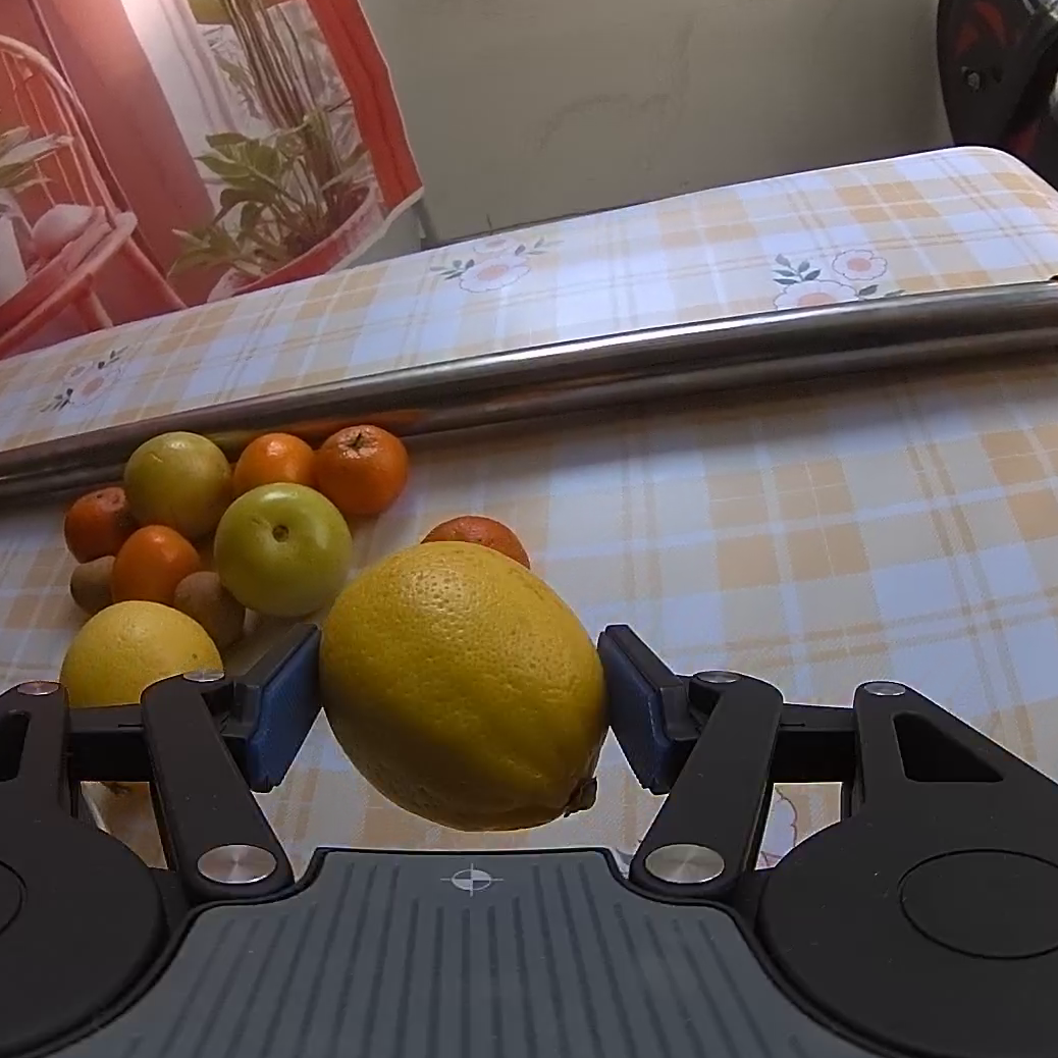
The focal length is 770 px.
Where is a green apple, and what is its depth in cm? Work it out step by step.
Pixel: (279, 539)
Edge pixels: (215, 542), (350, 557)
Size in the image = √((350 - 215)² + (557 - 542)²) = 136 px
Physical size ≈ 4.7 cm
Distance from the camera = focal length · physical size / size in the image = 770 · 4.7 / 136 = 26.6 cm
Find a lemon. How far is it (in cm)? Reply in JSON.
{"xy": [460, 677], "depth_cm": 11.1}
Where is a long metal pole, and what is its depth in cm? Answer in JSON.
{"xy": [760, 351], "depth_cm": 26.5}
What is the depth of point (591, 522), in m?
0.26
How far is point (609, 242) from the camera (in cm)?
39.3
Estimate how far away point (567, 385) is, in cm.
28.7
